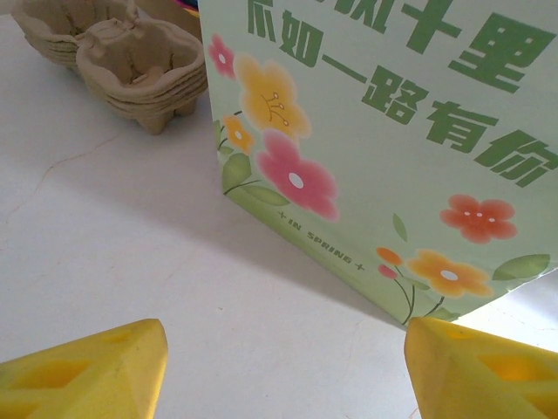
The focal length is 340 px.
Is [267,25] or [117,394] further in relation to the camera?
[267,25]

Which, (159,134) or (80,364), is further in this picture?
(159,134)

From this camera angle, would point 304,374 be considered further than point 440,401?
Yes

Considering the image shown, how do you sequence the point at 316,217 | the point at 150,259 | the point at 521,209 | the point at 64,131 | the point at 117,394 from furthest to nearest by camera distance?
the point at 64,131 > the point at 150,259 > the point at 316,217 > the point at 521,209 > the point at 117,394

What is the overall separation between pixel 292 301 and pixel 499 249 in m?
0.16

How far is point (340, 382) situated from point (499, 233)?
0.512ft

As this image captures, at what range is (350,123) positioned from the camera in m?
0.16

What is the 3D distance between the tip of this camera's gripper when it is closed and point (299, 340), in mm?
173

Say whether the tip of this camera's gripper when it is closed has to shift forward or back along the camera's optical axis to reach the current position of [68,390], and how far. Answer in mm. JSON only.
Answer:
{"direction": "back", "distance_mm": 34}

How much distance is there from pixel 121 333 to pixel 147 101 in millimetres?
258

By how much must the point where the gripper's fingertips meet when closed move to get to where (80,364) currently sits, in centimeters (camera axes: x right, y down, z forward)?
(-4.3, -0.2, -2.3)

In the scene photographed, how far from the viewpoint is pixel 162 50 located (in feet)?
1.15

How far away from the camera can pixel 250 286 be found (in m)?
0.28

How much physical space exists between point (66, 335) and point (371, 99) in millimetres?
255

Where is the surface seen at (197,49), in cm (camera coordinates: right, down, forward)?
(-7.9, -15.4, 32.8)

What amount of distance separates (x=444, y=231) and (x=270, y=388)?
158 mm

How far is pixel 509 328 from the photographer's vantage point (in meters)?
0.27

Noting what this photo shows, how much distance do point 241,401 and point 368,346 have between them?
10.0 centimetres

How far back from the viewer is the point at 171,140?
0.35 meters

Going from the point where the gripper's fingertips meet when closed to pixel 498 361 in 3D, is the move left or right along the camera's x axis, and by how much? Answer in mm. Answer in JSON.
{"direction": "right", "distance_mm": 44}

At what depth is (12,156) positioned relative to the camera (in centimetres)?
32.6

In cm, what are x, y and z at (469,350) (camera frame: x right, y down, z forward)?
(4.0, 2.9, 7.1)

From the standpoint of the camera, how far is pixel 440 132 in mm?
130

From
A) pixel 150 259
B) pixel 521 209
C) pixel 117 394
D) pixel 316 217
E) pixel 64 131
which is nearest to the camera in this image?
pixel 117 394

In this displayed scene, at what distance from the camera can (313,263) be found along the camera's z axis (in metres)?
0.29

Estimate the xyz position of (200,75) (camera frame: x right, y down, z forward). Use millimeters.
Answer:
(-74, -126, 322)

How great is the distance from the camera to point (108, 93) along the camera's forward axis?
29.4 centimetres
